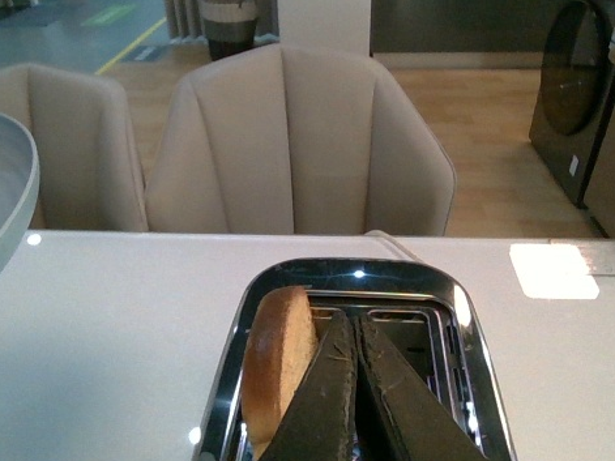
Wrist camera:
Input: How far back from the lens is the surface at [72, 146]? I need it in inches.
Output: Along the camera's viewing axis, the surface at [72, 146] is 33.0 inches out.
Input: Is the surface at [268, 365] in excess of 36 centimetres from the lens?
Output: no
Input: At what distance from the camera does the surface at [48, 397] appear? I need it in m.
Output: The distance between the lens and the surface at [48, 397] is 0.516 metres.
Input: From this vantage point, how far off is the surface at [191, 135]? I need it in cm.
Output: The surface at [191, 135] lies at roughly 81.9 centimetres from the camera.
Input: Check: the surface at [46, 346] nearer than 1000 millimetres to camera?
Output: yes
